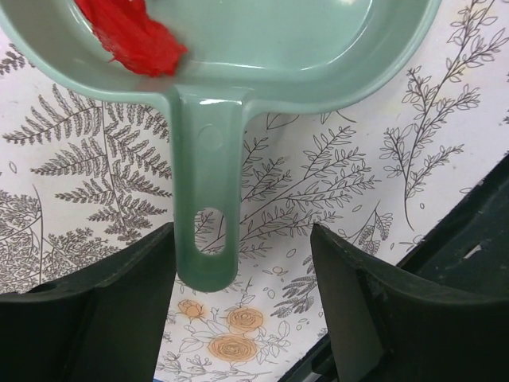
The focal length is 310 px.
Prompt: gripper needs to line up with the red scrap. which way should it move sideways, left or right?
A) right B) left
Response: B

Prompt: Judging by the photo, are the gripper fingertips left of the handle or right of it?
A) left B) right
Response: B

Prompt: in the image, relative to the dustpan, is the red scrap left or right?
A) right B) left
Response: B

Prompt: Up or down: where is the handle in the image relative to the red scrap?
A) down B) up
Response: A

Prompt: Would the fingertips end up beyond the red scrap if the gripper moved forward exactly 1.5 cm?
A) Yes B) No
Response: B

